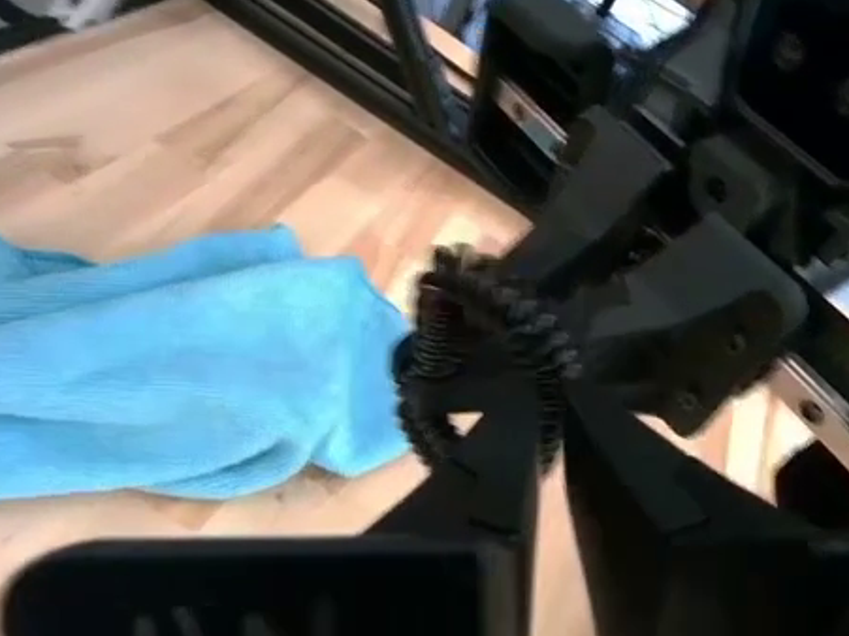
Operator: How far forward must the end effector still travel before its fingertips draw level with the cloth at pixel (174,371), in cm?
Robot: It's 13.2cm.
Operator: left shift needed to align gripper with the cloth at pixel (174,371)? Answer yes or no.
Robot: Yes
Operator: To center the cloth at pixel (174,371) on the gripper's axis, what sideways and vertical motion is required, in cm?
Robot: The gripper should go 14.8cm to the left and 5.8cm down.
